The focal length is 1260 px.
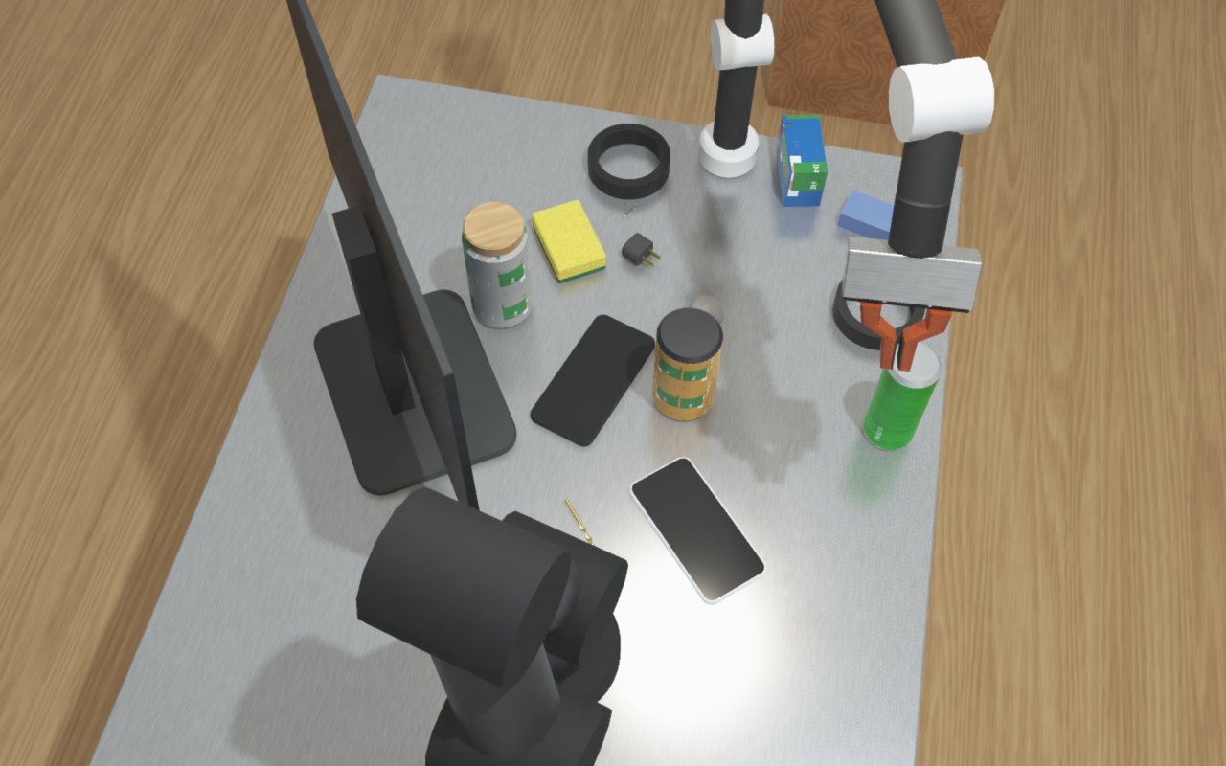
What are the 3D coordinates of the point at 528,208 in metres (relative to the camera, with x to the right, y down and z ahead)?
(-0.099, -0.205, 1.474)

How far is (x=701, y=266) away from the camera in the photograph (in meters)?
1.432

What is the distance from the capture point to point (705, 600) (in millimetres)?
1216

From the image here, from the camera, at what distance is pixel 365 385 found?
1.335m

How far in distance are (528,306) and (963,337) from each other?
137.6 centimetres

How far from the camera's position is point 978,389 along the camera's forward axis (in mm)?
2442

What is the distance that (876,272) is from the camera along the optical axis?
3.103ft

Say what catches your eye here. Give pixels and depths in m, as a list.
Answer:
- can (687,363): 1.225 m
- monitor (396,326): 1.203 m

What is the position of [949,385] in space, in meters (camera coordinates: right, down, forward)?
(0.654, 0.005, 2.446)

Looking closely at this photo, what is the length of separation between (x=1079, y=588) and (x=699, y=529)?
1.245 meters

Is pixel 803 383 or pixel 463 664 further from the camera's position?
pixel 803 383

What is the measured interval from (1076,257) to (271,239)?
167.0 cm

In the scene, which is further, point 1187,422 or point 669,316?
point 1187,422

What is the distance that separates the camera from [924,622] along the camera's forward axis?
1.213 metres

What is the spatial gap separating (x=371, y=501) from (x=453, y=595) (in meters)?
0.527

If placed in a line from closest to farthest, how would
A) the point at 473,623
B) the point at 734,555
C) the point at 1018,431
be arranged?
the point at 473,623 < the point at 734,555 < the point at 1018,431

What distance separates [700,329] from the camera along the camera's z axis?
4.070ft

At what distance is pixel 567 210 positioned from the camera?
144.0 cm
